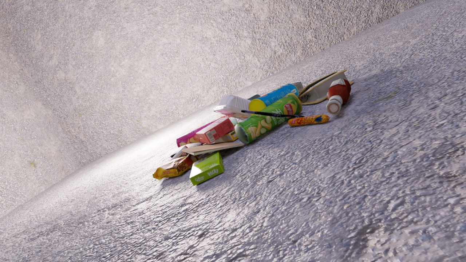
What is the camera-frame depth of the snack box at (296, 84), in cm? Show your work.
Opposite edges: (260, 94), (301, 91)
Actual size across the view ≈ 18.0 cm
Apparent size = √((301 − 260)² + (94 − 91)²) = 41 px
Focal length ≈ 330 px
Depth = focal length × actual size / apparent size = 330 × 18.0 / 41 = 144.9 cm
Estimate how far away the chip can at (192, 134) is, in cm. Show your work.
Opposite edges: (176, 140), (218, 119)
Actual size across the view ≈ 18.5 cm
Apparent size = √((218 − 176)² + (140 − 119)²) = 47 px
Depth = focal length × actual size / apparent size = 330 × 18.5 / 47 = 129.9 cm
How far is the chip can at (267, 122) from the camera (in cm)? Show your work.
Opposite edges: (237, 137), (299, 99)
Actual size across the view ≈ 21.8 cm
Apparent size = √((299 − 237)² + (137 − 99)²) = 73 px
Depth = focal length × actual size / apparent size = 330 × 21.8 / 73 = 98.5 cm
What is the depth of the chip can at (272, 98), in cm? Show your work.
Opposite edges: (248, 108), (301, 86)
Actual size across the view ≈ 19.7 cm
Apparent size = √((301 − 248)² + (108 − 86)²) = 57 px
Depth = focal length × actual size / apparent size = 330 × 19.7 / 57 = 114.1 cm
